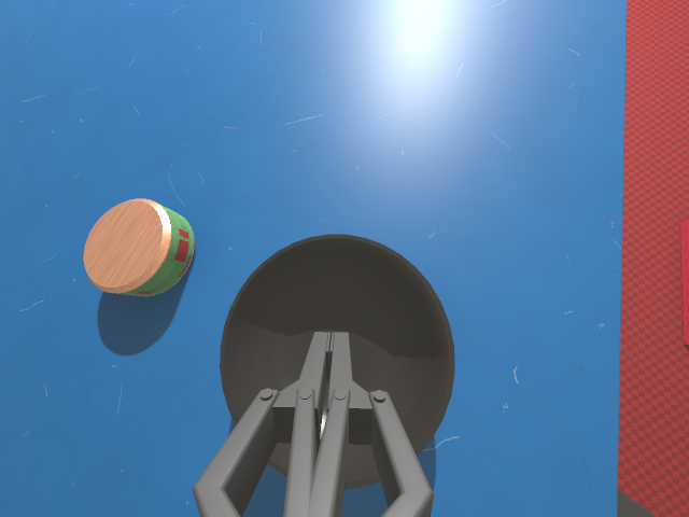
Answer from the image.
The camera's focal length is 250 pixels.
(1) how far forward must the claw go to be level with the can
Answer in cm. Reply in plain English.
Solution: The approach depth from the fingertips to the can is about 8 centimeters.
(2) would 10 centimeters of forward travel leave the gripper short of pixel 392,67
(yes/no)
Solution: yes
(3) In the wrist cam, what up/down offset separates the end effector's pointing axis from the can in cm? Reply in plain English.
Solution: The up/down move of the end effector in its own frame that lines it up with the can is 3 centimeters up.
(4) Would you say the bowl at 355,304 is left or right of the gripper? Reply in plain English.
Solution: From the hand's current position, the bowl is to the right.
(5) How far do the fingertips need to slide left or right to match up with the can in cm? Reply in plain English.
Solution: The lateral move that lines the hand up with the can is 16 centimeters left.
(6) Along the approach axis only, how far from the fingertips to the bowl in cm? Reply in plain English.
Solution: Along the gripper's pointing direction, the bowl lies ahead of the fingertips by 6 centimeters.
